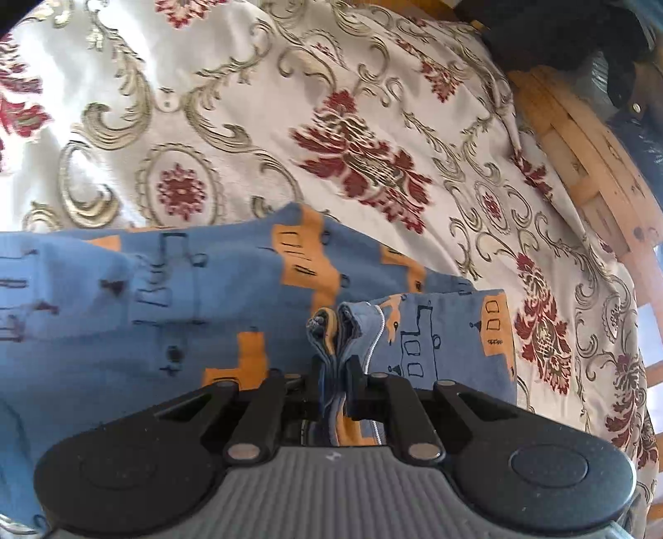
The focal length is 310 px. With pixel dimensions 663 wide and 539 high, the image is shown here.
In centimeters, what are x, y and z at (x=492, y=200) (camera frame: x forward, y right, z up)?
(39.7, 23.2, 12.8)

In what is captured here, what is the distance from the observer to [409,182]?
0.314m

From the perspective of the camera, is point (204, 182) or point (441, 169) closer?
point (204, 182)

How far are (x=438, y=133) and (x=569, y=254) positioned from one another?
0.292 m

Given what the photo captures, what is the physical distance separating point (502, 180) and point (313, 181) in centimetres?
34.7

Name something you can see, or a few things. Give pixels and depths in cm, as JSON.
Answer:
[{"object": "bedspread", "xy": [232, 103], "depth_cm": 23.9}, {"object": "pants", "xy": [165, 299], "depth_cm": 12.9}, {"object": "wooden bed rail", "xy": [588, 174], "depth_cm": 47.1}]

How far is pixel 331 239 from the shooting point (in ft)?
0.735

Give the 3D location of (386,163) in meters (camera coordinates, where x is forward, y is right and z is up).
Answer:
(0.325, 0.058, 0.141)

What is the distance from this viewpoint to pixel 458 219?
33.7 centimetres

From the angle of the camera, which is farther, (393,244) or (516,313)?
(516,313)

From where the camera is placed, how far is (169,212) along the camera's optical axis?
18.0cm

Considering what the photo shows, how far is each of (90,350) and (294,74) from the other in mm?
312

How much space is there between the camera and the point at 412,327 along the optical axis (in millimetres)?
193

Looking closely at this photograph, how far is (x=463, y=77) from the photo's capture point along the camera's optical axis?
0.433m

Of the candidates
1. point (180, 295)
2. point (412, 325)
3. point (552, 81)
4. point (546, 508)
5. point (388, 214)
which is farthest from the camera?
point (552, 81)

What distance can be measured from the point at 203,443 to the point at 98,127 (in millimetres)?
225

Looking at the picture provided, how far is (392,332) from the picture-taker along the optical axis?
18.3 cm

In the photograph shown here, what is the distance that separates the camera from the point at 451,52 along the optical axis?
42.1 centimetres
